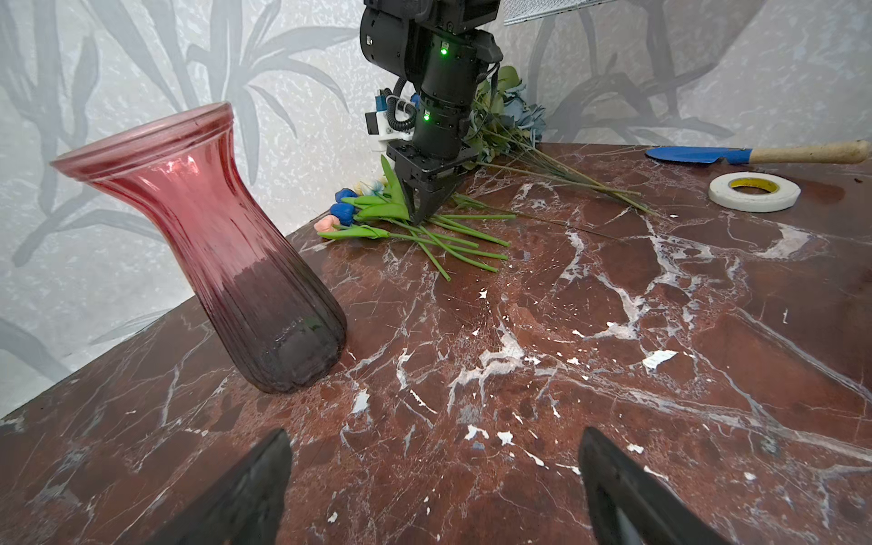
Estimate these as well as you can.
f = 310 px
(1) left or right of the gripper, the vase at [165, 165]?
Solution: left
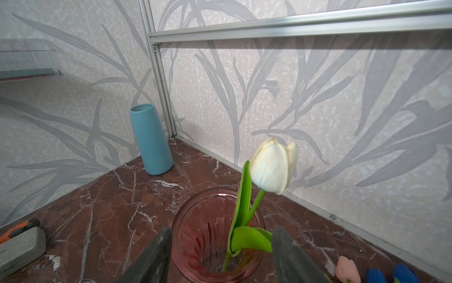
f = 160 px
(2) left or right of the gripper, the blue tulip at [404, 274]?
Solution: right
